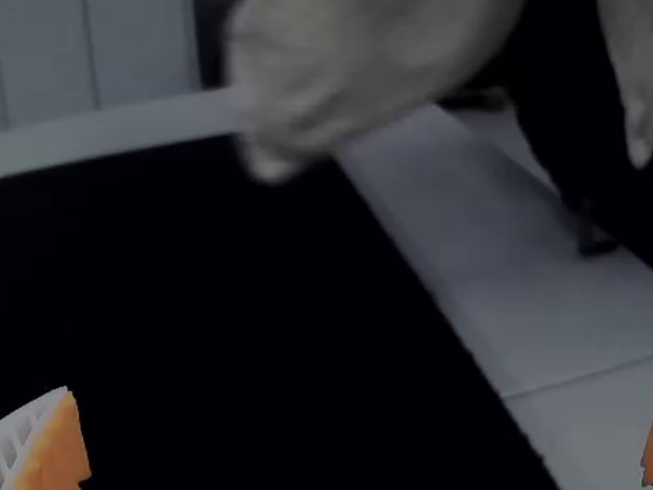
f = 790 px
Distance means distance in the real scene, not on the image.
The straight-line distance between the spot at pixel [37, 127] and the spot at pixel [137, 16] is 2.495 metres.
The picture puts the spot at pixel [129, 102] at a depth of 3.518 metres.
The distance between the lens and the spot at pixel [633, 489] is 0.365 metres.
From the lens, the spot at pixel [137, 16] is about 3.337 metres away.
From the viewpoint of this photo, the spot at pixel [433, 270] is 0.600 metres away.
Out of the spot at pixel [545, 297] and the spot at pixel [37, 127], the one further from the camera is the spot at pixel [37, 127].
